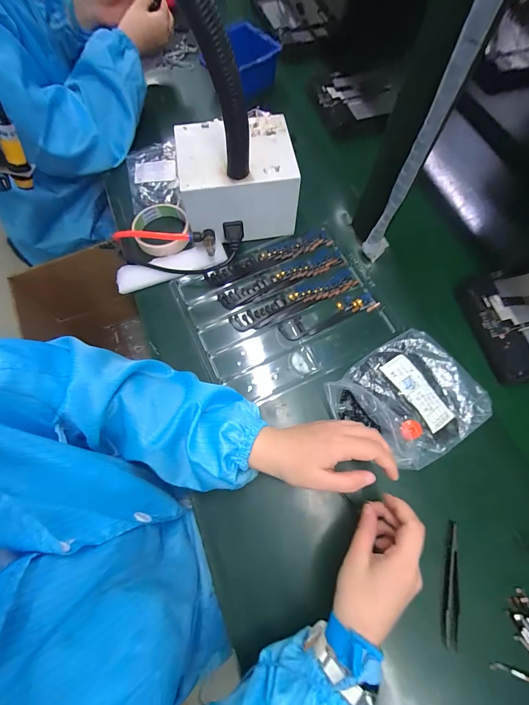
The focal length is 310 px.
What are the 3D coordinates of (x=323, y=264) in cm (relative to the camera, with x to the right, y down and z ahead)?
(9.0, -13.6, 47.0)

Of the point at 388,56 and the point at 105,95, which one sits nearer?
the point at 105,95

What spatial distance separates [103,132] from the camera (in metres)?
0.53

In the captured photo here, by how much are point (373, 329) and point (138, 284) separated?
13.54 inches

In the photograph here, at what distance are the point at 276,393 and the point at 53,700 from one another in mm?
300

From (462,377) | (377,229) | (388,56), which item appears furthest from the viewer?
(388,56)

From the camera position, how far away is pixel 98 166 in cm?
54.3

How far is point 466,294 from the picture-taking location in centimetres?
42.6

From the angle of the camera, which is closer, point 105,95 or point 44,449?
point 44,449

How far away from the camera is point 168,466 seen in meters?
0.32

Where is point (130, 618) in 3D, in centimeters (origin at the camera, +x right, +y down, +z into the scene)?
(-10.4, 20.7, 23.7)

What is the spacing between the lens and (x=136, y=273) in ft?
1.48

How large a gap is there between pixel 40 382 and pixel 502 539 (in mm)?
494

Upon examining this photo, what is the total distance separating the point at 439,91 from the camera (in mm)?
272

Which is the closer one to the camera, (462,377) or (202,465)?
(202,465)

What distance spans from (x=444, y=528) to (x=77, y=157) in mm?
754

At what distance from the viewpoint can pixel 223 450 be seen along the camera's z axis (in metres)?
0.29

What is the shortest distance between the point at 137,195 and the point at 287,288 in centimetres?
32.3

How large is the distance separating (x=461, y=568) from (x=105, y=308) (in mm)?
909

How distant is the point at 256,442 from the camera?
311mm

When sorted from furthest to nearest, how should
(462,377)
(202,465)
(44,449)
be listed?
(462,377), (202,465), (44,449)

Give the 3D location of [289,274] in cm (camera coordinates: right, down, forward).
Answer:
(3.8, -11.7, 45.8)

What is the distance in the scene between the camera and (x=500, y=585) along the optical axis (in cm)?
32.1
